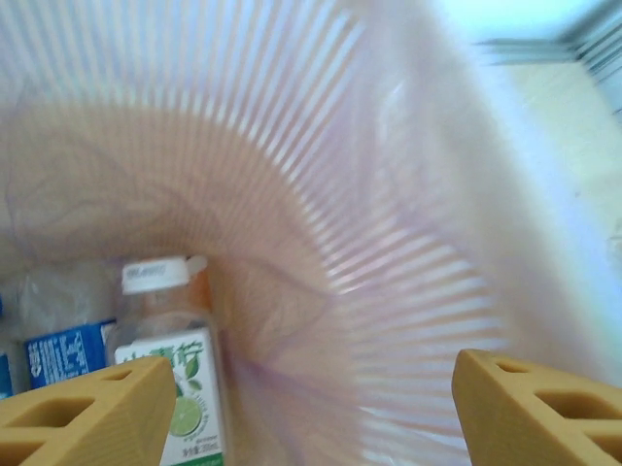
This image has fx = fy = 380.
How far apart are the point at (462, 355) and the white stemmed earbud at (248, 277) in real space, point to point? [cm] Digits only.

white stemmed earbud not found

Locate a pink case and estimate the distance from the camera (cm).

not in frame

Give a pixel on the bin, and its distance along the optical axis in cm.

(389, 243), 15.5 centimetres

